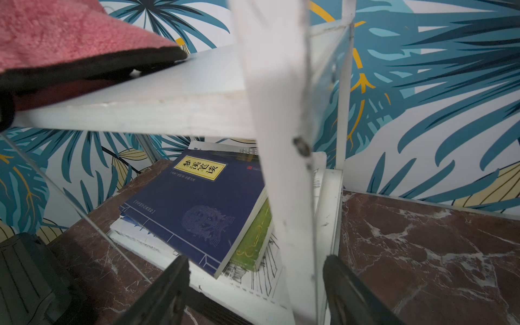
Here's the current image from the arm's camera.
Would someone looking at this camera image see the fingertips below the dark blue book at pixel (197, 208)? yep
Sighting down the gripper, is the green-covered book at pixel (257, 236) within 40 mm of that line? nope
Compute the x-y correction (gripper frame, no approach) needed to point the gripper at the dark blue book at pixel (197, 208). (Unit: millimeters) 70 mm left, 56 mm down
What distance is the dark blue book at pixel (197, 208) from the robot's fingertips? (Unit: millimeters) 140 mm
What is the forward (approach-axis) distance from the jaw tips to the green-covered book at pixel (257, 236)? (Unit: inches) 2.7 in
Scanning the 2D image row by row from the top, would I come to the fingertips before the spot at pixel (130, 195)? nope
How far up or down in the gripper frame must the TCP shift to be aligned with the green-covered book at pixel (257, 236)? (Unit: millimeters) 57 mm down
